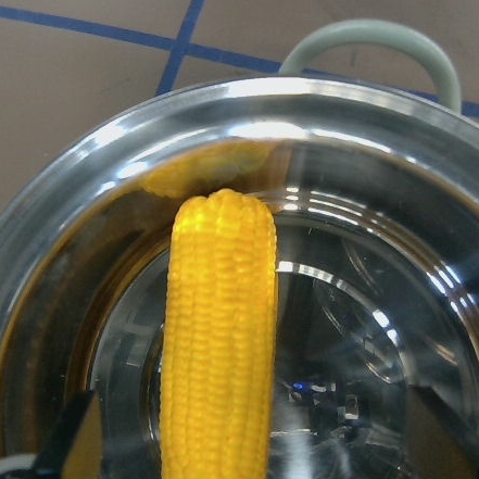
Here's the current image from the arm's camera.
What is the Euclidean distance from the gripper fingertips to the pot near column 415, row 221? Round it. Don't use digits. ten centimetres
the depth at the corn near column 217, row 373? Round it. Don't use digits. twenty centimetres
